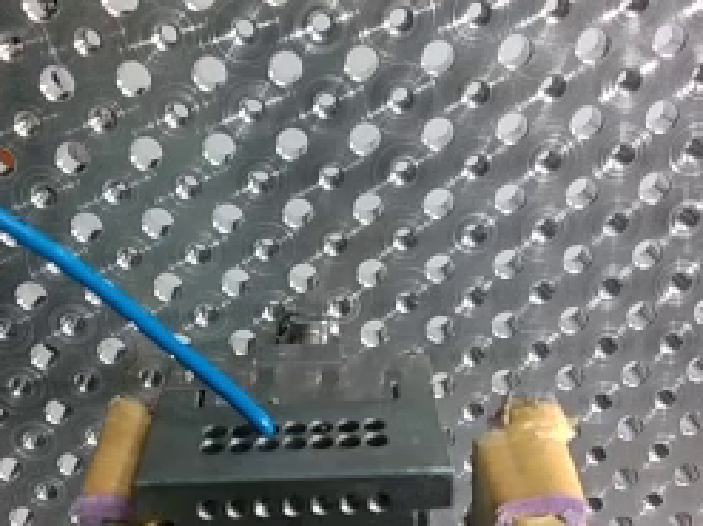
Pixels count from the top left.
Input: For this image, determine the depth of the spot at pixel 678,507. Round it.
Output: Close to 29 cm.
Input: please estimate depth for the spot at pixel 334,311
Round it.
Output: About 25 cm from the camera.
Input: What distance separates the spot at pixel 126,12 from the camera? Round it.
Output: About 22 cm from the camera.
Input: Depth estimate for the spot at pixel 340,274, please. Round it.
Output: Roughly 25 cm.
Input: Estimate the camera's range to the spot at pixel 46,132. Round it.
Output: I'd say 23 cm.
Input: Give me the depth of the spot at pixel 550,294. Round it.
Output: Depth: 26 cm.
